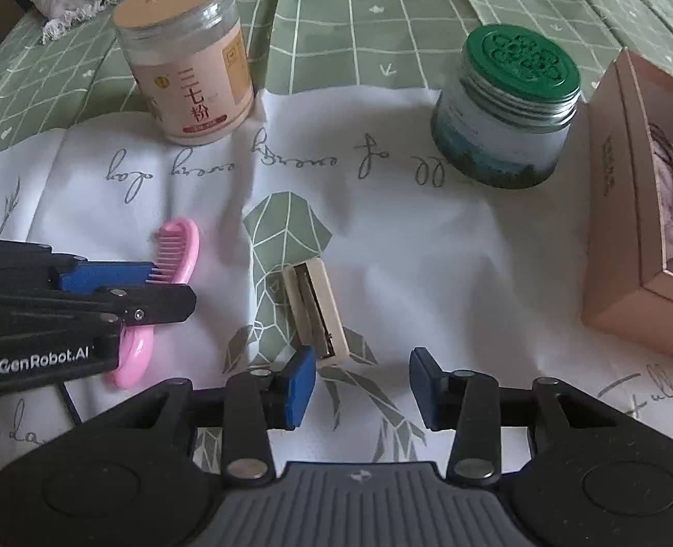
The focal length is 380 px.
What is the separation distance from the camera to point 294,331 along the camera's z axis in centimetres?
18.8

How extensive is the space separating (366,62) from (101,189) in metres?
0.22

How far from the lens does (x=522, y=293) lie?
18.8 cm

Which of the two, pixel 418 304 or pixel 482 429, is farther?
pixel 418 304

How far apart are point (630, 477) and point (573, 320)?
0.16 m

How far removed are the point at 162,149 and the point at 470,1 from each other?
320mm

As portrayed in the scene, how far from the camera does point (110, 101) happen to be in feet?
0.85

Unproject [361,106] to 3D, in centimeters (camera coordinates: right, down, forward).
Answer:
(1.6, -11.4, 24.5)

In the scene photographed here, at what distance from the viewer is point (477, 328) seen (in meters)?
0.18

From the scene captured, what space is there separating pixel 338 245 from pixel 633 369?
0.599 ft

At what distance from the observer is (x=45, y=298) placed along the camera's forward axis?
107 mm

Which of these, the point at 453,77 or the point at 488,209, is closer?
the point at 453,77

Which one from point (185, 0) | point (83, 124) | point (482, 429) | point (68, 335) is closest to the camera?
point (482, 429)

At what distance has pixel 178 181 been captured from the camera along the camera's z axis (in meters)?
0.23

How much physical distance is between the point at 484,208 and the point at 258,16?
26.9 centimetres

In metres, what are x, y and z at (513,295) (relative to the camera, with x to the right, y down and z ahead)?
(0.093, 0.012, 0.188)

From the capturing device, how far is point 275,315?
190 mm

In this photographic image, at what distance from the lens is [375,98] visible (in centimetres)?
24.8

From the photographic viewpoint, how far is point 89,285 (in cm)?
16.3

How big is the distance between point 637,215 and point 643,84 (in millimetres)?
147

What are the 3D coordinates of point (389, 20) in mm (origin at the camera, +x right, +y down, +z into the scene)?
(44, -226, 288)

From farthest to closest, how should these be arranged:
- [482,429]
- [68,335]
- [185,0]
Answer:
[185,0]
[68,335]
[482,429]

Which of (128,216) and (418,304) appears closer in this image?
(418,304)
